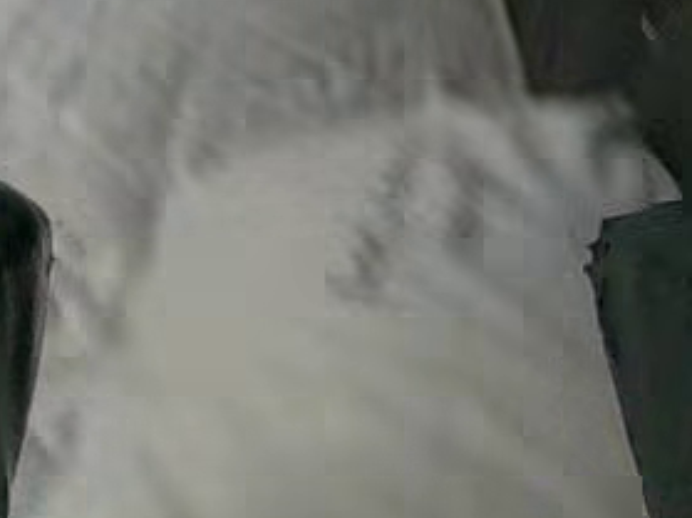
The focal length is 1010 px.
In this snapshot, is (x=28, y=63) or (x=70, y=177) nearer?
(x=70, y=177)

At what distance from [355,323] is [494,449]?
0.087m

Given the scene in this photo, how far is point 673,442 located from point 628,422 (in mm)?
13

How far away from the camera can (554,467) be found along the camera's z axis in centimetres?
38.6

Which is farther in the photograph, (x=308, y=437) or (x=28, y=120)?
(x=28, y=120)

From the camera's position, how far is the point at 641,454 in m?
0.102

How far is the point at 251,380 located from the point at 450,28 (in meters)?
0.725

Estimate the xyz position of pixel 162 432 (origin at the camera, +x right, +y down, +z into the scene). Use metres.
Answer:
(-0.077, 0.072, 0.424)

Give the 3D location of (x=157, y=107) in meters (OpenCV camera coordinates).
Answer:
(-0.168, -0.134, 0.882)

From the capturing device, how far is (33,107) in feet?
2.803

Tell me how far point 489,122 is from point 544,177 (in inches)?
2.51

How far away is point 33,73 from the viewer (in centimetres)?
89.9

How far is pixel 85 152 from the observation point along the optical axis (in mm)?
812

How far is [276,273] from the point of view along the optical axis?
0.487 meters

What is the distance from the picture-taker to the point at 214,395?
16.98 inches

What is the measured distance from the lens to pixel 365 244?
0.488m

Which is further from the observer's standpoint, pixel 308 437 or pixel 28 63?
pixel 28 63

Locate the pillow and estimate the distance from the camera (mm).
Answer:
[395,350], 428 mm
